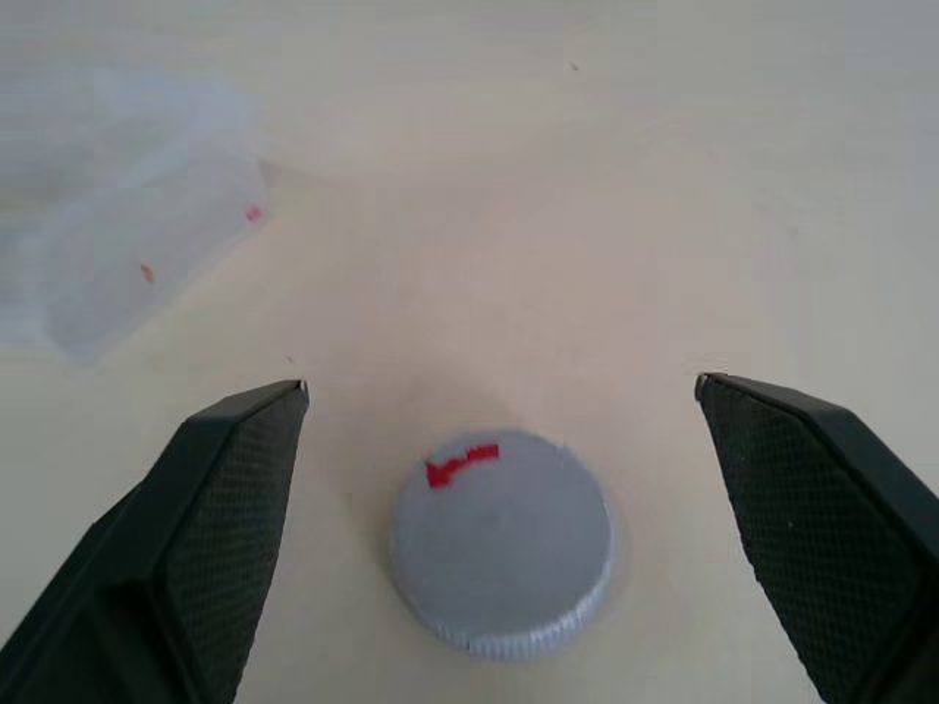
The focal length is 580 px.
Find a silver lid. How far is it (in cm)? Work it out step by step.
Location: (502, 562)
Opposite edges: (398, 497), (606, 589)
Size in the image = sqrt((606 - 398)**2 + (589 - 497)**2) = 227 px
Real size ~ 5.2 cm
Distance = focal length * real size / size in the image = 580 * 5.2 / 227 = 13.3 cm
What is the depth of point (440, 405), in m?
0.165
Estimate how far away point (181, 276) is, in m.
0.217
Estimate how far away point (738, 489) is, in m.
0.089
